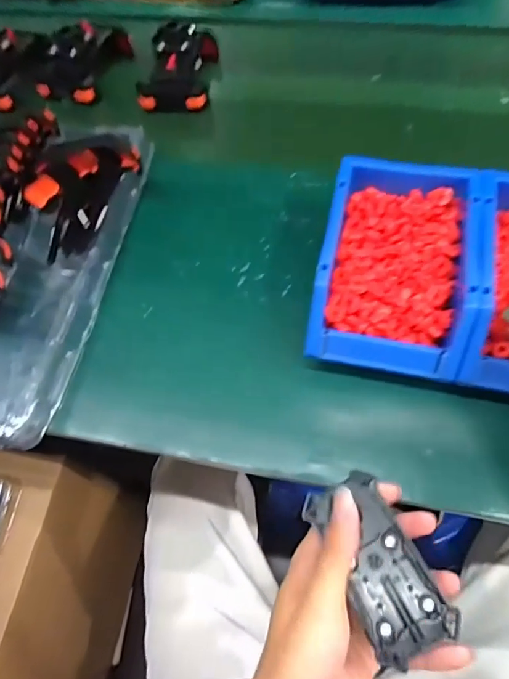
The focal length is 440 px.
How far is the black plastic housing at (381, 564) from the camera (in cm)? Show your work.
Endpoints: (313, 491), (407, 672)
Actual size ≈ 12.8 cm
Size in the image = √((407 − 313)² + (672 − 491)²) = 204 px
Depth = focal length × actual size ÷ size in the image = 440 × 12.8 ÷ 204 = 27.6 cm
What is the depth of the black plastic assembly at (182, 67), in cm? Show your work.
Endpoints: (176, 20), (176, 112)
Actual size ≈ 12.1 cm
Size in the image = 112 − 20 = 92 px
Depth = focal length × actual size ÷ size in the image = 440 × 12.1 ÷ 92 = 57.9 cm
